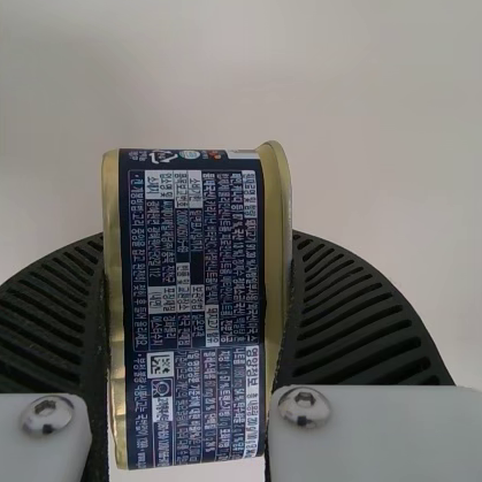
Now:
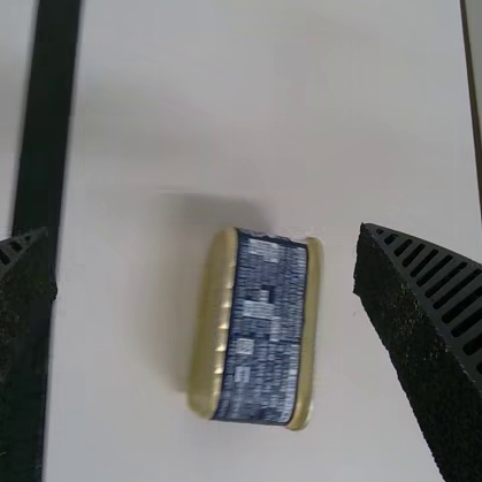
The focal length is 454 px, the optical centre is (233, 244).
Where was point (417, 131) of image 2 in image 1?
[425, 31]
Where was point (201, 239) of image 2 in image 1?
hidden
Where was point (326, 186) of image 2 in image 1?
[307, 97]
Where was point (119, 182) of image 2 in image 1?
[55, 88]
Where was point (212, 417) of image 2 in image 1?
moved
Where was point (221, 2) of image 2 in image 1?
out of view
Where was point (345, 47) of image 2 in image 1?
out of view
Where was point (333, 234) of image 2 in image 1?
[313, 152]
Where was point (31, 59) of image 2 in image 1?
out of view
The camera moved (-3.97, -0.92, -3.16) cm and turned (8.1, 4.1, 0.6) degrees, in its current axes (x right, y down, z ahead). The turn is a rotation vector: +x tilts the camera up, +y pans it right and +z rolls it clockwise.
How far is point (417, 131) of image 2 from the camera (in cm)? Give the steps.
Same point in image 1: (425, 31)
Lens distortion: small
Without the rotation = (425, 31) rotated by (-8.1, -4.1, -0.6) degrees = (377, 108)
Parallax in x = 377 - 417 = -40 px
Pixels from centre = 377 - 233 = 144 px
Depth = (focal length * move right - pixels from centre * move ahead) / parallax = (454 * (-3.97) - 144 * (-3.16)) / (-40) = (-1802.38 - (-455.04)) / (-40) = -1347.34 / (-40) = 33.7 cm
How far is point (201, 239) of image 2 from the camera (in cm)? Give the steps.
Same point in image 1: hidden, so can't triangulate
Estimated depth ≈ 26.7 cm
